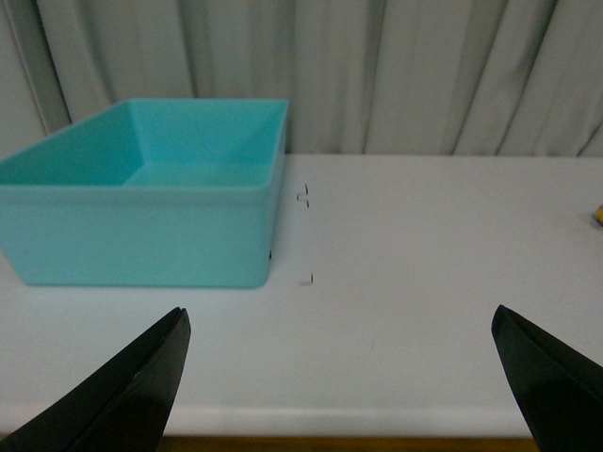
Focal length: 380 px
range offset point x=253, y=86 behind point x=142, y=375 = 49 centimetres
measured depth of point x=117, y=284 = 36 centimetres
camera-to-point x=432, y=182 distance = 59 centimetres
